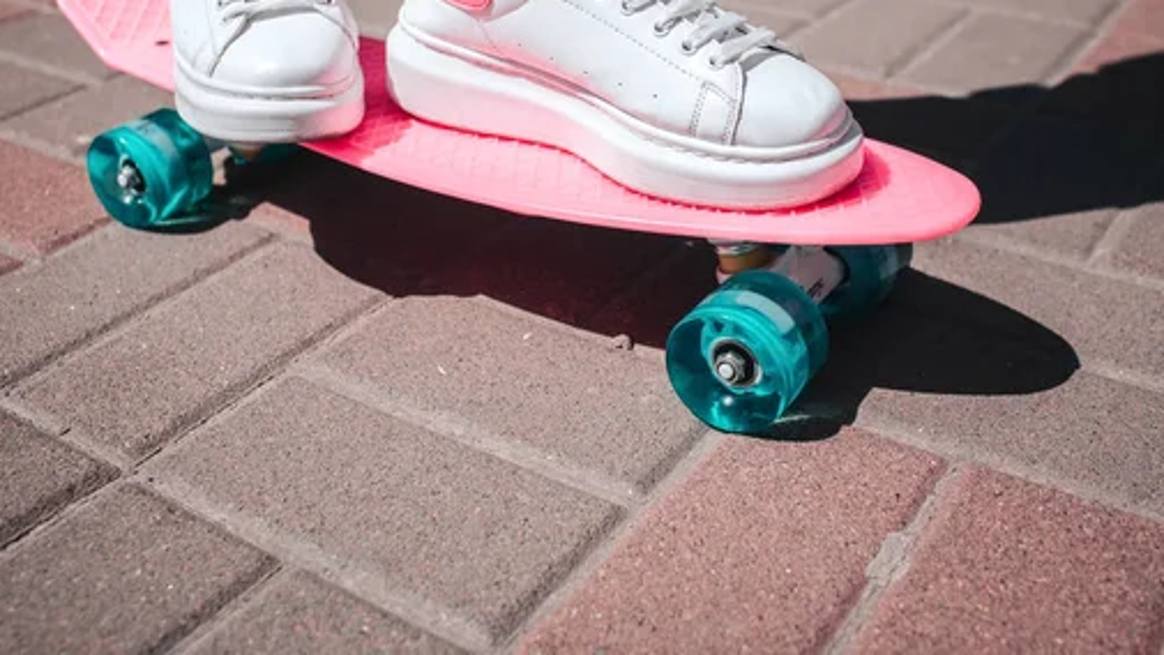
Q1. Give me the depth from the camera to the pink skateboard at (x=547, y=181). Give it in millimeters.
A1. 1052 millimeters.

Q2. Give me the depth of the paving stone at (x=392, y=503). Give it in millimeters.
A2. 939 millimeters.

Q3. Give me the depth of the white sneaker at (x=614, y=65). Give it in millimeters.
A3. 1040 millimeters.

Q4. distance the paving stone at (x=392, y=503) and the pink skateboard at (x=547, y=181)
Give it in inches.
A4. Somewhere around 8 inches.

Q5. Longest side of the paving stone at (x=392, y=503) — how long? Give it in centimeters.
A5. I make the paving stone at (x=392, y=503) about 19 centimeters.

